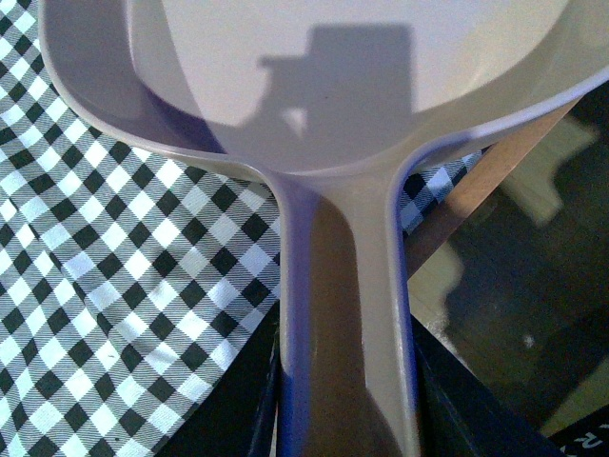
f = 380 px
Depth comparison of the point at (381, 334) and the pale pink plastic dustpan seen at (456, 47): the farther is the pale pink plastic dustpan seen at (456, 47).
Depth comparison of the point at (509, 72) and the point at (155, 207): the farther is the point at (155, 207).
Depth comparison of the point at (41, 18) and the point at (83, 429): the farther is the point at (83, 429).
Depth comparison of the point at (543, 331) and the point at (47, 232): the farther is the point at (543, 331).
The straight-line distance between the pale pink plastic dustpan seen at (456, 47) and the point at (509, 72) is 26 mm.
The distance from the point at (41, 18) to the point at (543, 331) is 723 mm.
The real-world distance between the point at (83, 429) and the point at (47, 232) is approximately 97 mm.
